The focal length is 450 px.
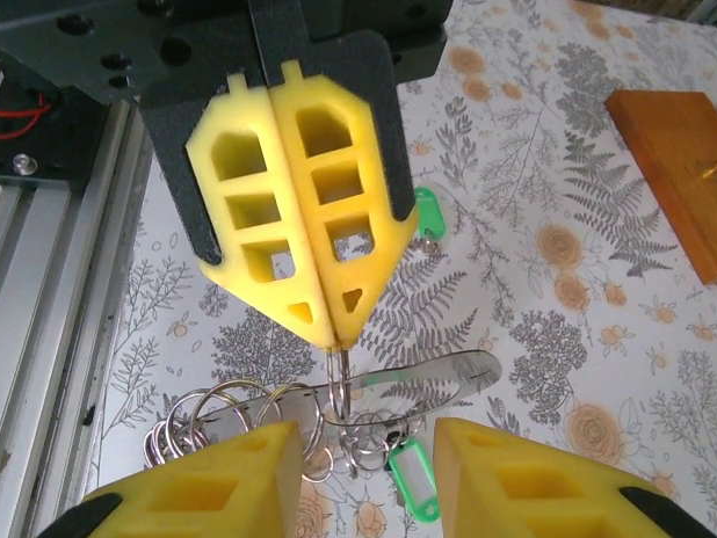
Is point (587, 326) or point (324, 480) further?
point (587, 326)

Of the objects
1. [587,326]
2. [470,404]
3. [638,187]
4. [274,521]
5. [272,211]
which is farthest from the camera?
[638,187]

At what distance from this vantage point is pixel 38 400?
25.0 centimetres

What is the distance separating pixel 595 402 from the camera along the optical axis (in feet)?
1.023

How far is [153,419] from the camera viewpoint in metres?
0.255

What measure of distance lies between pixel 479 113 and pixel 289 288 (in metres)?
0.375

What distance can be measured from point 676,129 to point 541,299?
0.261 meters

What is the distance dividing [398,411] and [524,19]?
46.6 centimetres

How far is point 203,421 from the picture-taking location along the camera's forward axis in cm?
25.7

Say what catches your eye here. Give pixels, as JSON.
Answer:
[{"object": "keyring", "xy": [414, 480]}]

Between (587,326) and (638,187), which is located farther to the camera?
(638,187)

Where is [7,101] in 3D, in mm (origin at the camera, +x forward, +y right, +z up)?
(317, -246, 118)

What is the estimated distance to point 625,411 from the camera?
12.34 inches

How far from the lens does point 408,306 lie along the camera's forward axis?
0.317 metres

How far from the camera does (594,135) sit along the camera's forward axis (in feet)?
1.446

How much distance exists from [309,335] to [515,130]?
1.247 ft

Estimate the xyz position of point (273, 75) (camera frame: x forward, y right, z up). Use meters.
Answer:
(0.091, -0.017, 0.039)

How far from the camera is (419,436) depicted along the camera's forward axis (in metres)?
0.279
